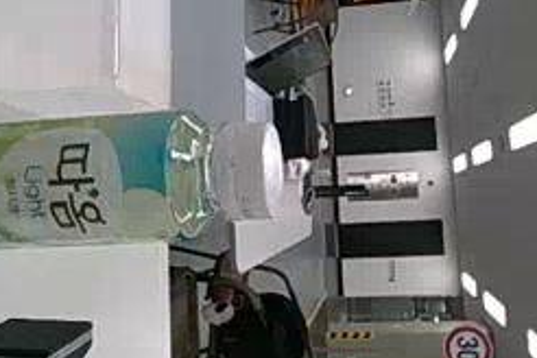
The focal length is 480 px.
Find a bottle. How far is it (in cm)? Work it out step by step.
Location: (125, 177)
Edges: (97, 118), (105, 242)
Size in the image = sqrt((105 - 97)^2 + (242 - 118)^2) = 124 px
Actual size ≈ 4.9 cm
Depth = focal length * actual size / size in the image = 480 * 4.9 / 124 = 19.0 cm
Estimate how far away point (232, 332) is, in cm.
161.4
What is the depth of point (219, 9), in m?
0.519
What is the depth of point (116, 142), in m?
0.179
